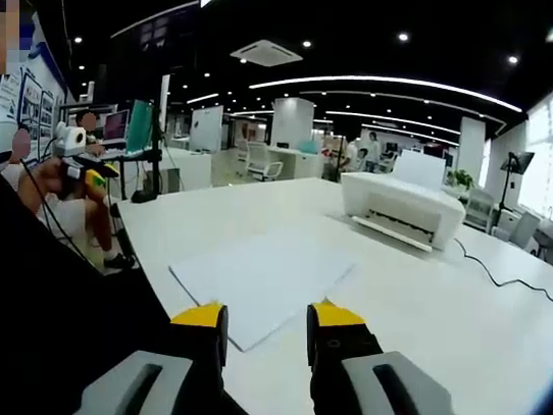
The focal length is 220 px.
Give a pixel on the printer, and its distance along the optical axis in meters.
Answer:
(399,205), 0.591 meters

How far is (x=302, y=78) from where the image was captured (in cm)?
425.8

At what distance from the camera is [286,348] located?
0.219m

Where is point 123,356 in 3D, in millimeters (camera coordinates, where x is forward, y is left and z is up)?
(155, 174, -174)

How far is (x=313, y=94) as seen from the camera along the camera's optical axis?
5501 mm

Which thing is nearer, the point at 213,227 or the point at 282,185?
the point at 213,227

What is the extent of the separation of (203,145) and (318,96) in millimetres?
4178

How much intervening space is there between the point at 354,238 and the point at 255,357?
16.98 inches

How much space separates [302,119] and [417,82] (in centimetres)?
347.7

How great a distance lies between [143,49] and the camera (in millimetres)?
654

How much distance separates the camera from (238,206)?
2.290 ft

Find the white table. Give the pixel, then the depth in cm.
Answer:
[421, 307], 28.7 cm

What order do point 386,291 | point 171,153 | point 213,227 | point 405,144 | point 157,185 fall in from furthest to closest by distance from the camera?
point 405,144, point 171,153, point 157,185, point 213,227, point 386,291

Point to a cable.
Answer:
(522,282)

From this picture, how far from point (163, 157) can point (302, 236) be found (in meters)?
1.969

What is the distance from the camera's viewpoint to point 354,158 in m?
4.225

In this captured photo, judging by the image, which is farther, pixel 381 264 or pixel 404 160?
pixel 404 160

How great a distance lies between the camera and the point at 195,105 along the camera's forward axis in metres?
5.027

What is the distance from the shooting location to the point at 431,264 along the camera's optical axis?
43.0 centimetres

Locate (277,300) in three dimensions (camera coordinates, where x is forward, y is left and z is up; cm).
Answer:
(30.5, -0.2, -14.1)
